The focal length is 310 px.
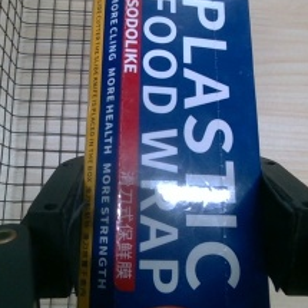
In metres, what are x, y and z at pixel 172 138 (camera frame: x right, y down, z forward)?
(0.005, -0.004, 0.088)

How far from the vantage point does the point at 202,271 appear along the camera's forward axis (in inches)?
3.14

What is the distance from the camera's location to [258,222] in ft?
0.282

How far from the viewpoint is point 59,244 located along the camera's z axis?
0.069 meters

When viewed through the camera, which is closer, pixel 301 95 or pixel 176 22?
pixel 176 22

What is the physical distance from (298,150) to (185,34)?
0.192m

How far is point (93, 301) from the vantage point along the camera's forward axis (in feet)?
0.245

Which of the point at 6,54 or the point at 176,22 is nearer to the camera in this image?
the point at 176,22

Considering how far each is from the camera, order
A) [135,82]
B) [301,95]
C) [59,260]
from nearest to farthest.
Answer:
[59,260] → [135,82] → [301,95]

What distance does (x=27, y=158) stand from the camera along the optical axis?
229 millimetres

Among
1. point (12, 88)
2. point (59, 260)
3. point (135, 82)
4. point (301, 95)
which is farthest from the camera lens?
point (301, 95)

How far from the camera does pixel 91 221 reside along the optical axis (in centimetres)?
8.1

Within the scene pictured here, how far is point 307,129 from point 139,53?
20.9 cm

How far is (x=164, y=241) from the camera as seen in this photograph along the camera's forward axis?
0.263 feet

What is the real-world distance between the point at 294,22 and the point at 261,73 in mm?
57

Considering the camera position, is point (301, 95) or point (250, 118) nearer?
point (250, 118)

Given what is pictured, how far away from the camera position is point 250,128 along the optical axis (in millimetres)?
93

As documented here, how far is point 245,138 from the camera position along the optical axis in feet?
0.302

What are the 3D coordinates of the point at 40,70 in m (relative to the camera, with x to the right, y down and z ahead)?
(-0.089, -0.065, 0.240)

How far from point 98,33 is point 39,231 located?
0.201ft

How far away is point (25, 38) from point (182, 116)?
0.205 meters

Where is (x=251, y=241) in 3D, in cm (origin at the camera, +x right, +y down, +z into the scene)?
(2.6, 2.3, 8.4)
